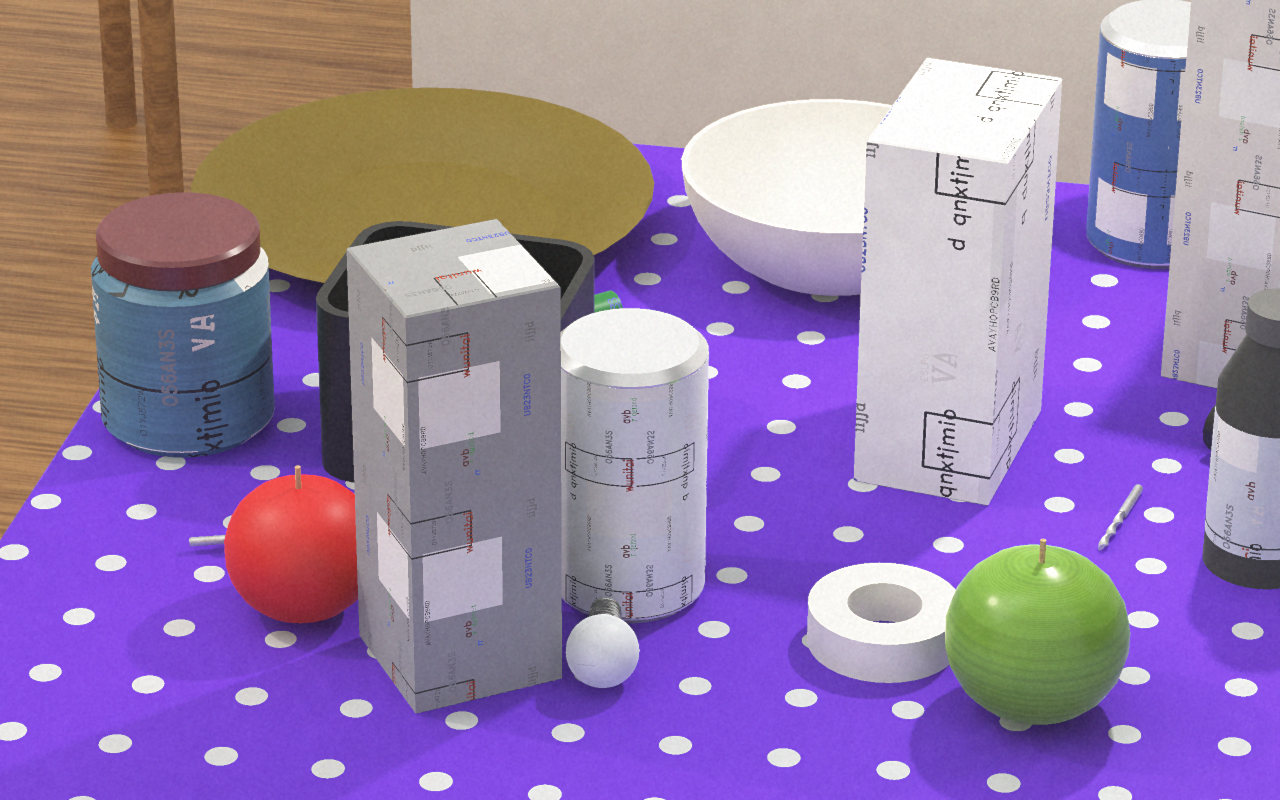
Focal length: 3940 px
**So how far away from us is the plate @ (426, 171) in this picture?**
Estimated at 2.07m.

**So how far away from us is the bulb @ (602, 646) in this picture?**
Estimated at 1.63m.

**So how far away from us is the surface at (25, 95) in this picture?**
Estimated at 3.62m.

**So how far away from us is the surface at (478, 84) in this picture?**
Estimated at 2.48m.

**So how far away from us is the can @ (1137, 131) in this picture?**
Estimated at 1.94m.

